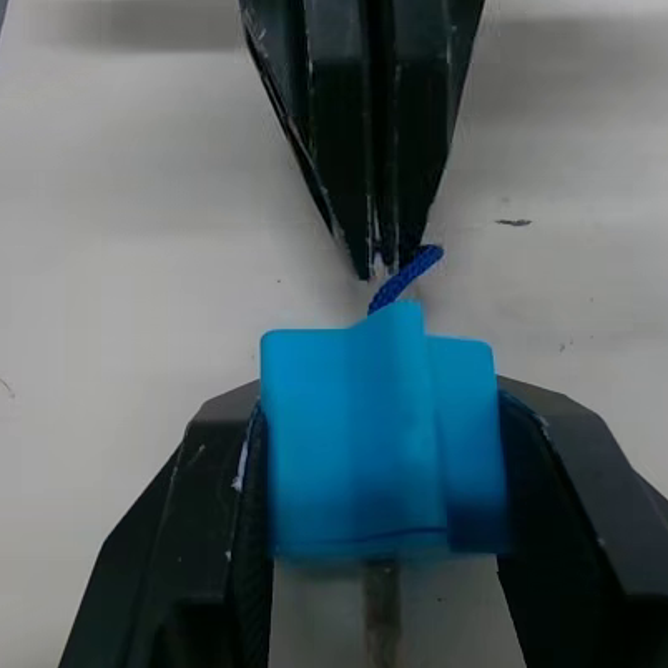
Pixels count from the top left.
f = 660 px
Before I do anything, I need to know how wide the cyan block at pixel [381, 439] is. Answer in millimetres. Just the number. 29
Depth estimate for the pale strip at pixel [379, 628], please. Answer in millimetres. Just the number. 90
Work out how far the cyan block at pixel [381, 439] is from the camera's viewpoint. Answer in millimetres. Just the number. 78
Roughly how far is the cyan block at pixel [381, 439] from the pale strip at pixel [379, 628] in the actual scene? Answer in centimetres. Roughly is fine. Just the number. 3
